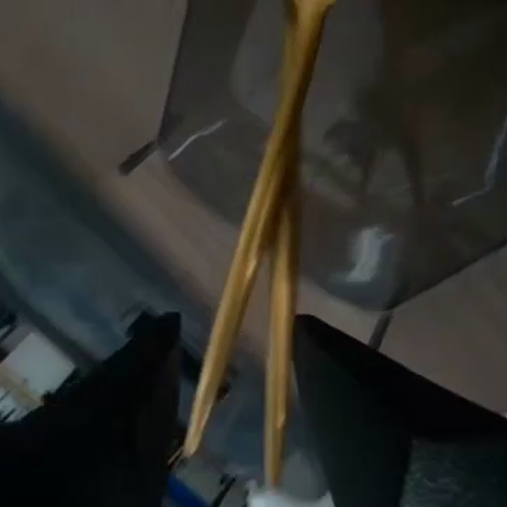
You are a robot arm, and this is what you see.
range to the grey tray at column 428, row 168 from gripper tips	7.5 cm
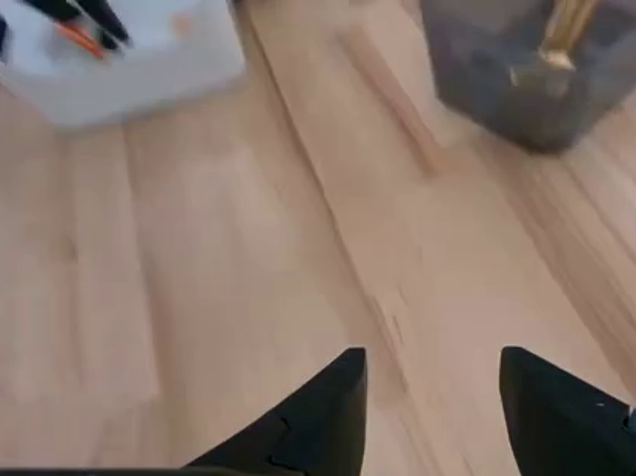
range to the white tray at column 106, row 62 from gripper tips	40.6 cm
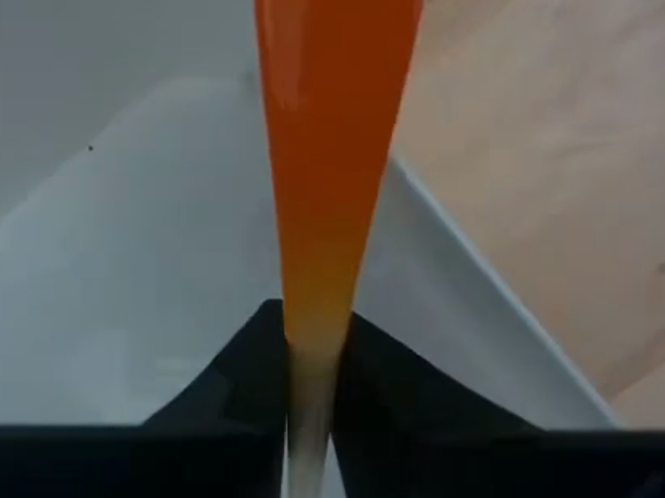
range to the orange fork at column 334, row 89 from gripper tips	5.5 cm
